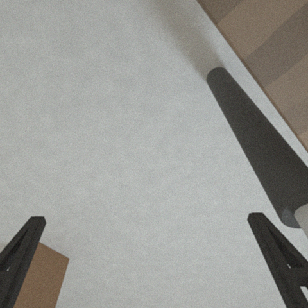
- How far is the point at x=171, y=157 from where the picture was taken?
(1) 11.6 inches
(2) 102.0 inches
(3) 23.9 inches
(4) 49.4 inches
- (4) 49.4 inches
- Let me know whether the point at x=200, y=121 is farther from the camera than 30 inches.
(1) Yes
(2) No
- (1) Yes
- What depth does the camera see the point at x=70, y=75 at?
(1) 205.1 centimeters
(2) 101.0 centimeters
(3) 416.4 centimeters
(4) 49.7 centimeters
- (2) 101.0 centimeters
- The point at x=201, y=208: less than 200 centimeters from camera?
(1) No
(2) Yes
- (2) Yes
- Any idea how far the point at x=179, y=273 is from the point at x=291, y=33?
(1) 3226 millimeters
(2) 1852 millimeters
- (2) 1852 millimeters
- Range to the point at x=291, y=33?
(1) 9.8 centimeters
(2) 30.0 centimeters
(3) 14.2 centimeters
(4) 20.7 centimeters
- (2) 30.0 centimeters
